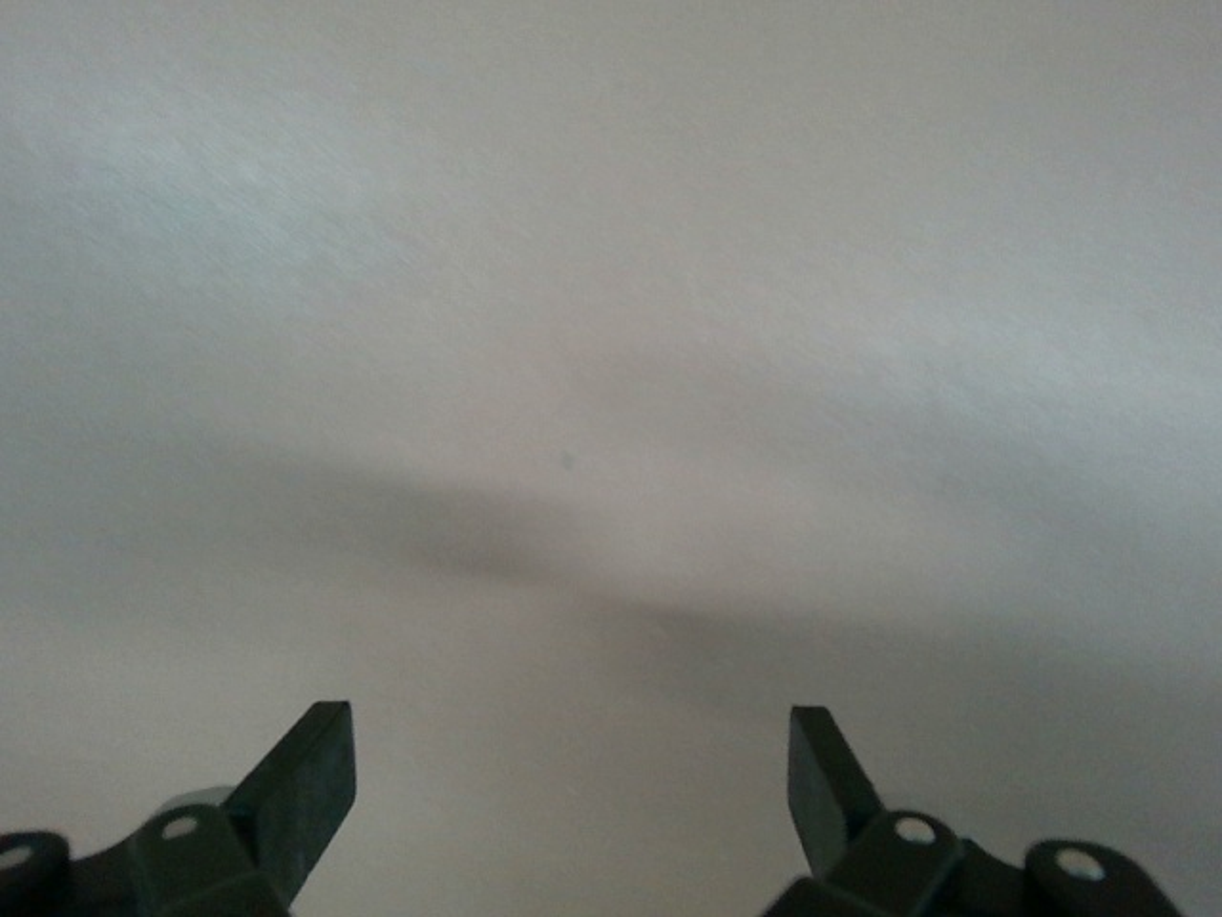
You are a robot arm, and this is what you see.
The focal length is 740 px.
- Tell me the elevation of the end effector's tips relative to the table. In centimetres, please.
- approximately 9.0 centimetres
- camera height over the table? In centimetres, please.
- approximately 23.8 centimetres
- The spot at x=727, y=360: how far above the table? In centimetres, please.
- approximately 0.0 centimetres
